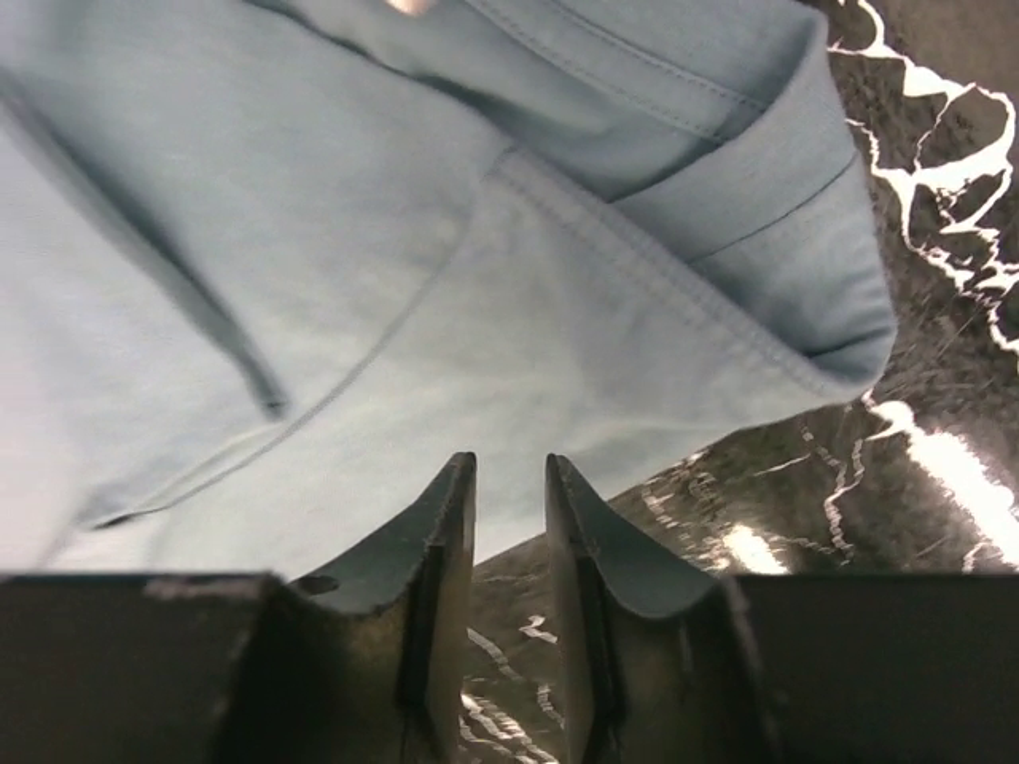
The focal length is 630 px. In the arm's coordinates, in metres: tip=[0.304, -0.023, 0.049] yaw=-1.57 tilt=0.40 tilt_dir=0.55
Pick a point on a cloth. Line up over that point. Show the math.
Cloth: at (330, 245)
Spot straight below the gripper: (538, 391)
Error right in the image ≈ -0.059 m
Error up in the image ≈ 0.040 m
Image right, in the arm's axes = (cos(yaw), sin(yaw)) = (cos(-1.57), sin(-1.57)) = (0.001, -1.000)
Image up, in the arm's axes = (-sin(yaw), cos(yaw)) = (1.000, 0.001)
Move = error right × image right + error up × image up = -0.059 × (0.001, -1.000) + 0.040 × (1.000, 0.001) = (0.040, 0.059) m
Goal = tip + move = (0.304, -0.023) + (0.040, 0.059) = (0.344, 0.036) m
Distance to move = √(0.040² + 0.059²) = 0.071 m
Lined up to begin with (within 0.02 m)? 0.071 ≥ 0.02, so no
